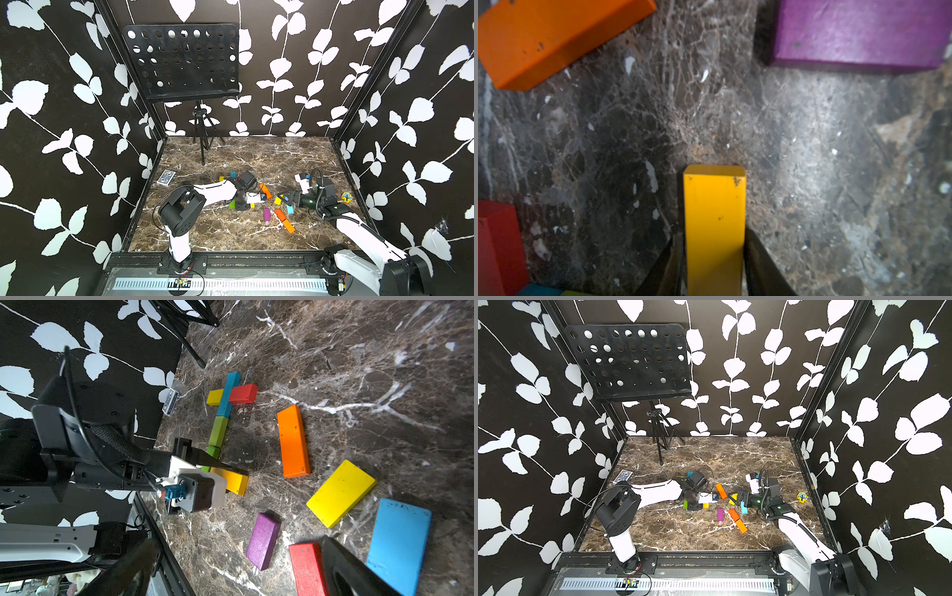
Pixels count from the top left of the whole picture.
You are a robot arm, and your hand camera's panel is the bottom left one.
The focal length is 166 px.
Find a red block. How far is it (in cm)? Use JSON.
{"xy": [306, 569], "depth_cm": 16.9}
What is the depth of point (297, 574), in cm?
17.4
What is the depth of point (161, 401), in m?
0.739
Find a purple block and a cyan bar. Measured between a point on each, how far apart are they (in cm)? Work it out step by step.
Purple block: at (262, 540), depth ~ 21.1 cm
Cyan bar: at (227, 392), depth ~ 35.2 cm
Gap across the image ~ 22.9 cm
Depth gap = 35.2 - 21.1 = 14.1 cm
Total distance = sqrt(gap across the image**2 + depth gap**2) = sqrt(22.9**2 + 14.1**2) = 26.9 cm
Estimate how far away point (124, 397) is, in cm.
17.6
